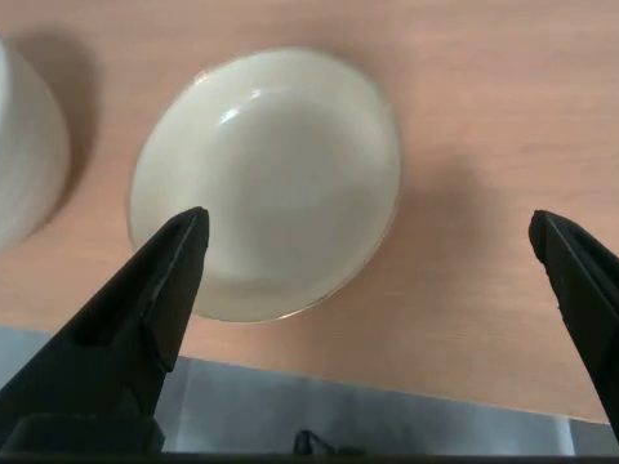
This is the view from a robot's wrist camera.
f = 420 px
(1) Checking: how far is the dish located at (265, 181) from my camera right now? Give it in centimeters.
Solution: 23.8 centimeters
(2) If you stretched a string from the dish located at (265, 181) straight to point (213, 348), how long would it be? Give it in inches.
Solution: 3.7 inches
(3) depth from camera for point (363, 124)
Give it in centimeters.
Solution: 23.2 centimeters
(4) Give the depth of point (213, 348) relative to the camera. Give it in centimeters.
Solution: 21.3 centimeters
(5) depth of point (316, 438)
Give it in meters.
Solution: 0.915 meters
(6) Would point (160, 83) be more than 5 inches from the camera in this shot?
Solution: Yes
